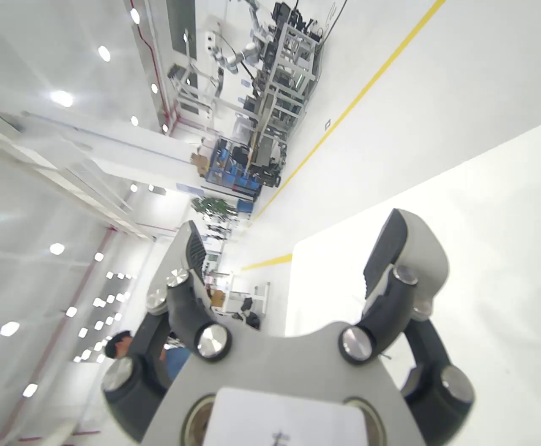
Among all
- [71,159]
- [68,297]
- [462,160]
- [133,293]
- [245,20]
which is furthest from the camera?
[133,293]

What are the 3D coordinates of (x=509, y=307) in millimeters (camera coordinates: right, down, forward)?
(244, 109, 205)

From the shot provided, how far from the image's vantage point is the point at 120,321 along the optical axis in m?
5.66

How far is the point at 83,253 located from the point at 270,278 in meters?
6.12

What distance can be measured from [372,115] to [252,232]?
392.1cm

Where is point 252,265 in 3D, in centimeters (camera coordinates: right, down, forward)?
(-72.1, 122.5, 401.7)

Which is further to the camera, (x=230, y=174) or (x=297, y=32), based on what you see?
(x=230, y=174)

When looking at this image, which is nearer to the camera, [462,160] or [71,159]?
[462,160]

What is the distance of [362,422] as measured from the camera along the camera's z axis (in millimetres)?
43

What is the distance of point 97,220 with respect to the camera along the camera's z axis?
571.2cm

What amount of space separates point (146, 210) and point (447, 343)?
27.615 feet

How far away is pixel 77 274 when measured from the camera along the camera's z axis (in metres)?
5.30

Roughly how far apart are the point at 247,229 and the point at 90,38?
5.27m

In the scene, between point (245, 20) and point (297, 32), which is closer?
point (297, 32)

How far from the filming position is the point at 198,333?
62mm

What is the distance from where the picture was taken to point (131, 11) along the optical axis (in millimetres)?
4395

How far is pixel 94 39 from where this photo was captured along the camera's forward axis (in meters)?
3.85

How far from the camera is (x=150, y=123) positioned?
5.98m

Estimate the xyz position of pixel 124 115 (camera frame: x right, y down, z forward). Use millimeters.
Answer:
(-4507, -2566, 5217)

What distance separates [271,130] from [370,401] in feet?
15.06

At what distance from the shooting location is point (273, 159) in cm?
442.0

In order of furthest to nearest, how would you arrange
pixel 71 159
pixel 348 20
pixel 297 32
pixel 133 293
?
1. pixel 133 293
2. pixel 71 159
3. pixel 297 32
4. pixel 348 20

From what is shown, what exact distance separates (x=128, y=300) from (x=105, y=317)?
62.6cm
